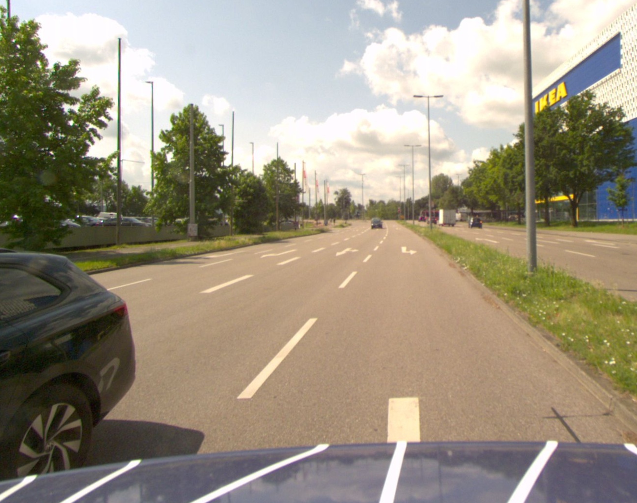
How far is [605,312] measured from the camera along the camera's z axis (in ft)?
19.4

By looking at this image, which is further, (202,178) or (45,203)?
(202,178)

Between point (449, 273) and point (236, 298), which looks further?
point (449, 273)

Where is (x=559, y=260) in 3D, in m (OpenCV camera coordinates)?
(8.49, 0.36, 14.40)

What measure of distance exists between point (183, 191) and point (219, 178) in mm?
2836

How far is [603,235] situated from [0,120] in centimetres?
3630

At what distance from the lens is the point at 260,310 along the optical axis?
878 centimetres

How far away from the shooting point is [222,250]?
1017 inches

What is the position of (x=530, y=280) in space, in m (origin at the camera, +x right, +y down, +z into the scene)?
(4.06, 0.57, 7.92)

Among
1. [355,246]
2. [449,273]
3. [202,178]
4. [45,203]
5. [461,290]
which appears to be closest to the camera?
[461,290]

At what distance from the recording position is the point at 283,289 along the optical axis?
11.2 metres

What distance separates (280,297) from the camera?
32.7ft

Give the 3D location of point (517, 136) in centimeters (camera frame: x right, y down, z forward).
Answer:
(2255, -1294, 4633)

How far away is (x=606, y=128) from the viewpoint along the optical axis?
4065 cm

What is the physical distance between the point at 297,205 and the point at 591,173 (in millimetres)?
36923

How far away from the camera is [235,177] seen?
42.0 meters

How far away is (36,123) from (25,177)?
2520mm

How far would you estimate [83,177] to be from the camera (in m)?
21.3

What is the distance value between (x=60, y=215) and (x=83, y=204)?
5.62ft

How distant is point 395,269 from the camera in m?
14.1

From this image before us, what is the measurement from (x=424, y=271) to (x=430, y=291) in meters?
3.68

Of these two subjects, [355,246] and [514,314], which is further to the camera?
[355,246]

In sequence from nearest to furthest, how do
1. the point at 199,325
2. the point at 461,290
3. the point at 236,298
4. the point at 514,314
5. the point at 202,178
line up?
the point at 514,314, the point at 199,325, the point at 461,290, the point at 236,298, the point at 202,178
